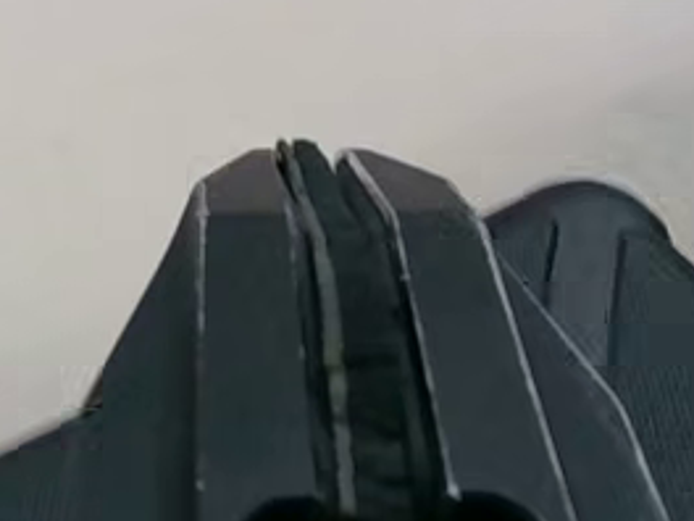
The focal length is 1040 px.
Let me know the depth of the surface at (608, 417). Looks like 6.9 cm.
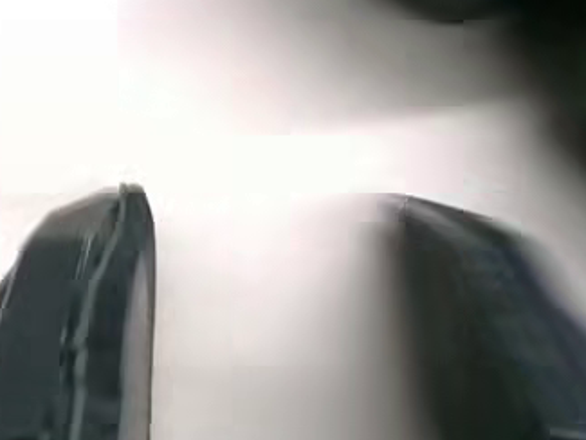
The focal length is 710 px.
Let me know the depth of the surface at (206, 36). Looks like 11.0 cm.
